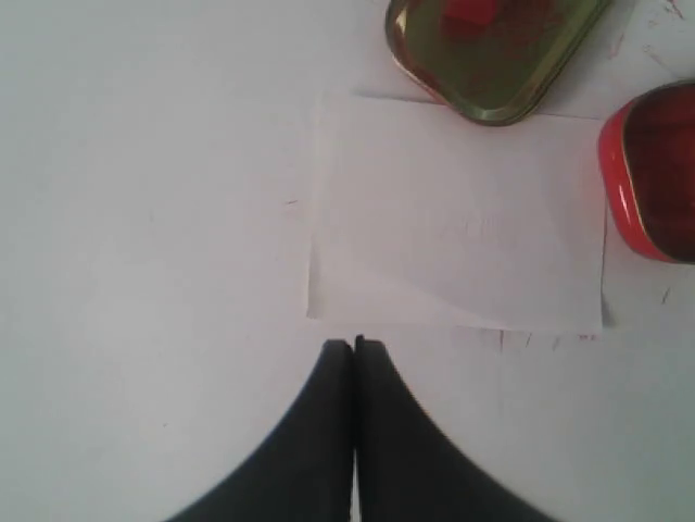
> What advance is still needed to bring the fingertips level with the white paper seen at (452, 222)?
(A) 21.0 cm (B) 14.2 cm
B
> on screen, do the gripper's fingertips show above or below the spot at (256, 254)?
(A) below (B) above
A
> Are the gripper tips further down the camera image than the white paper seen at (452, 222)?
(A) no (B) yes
B
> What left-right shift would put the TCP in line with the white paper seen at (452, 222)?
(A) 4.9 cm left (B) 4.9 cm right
B
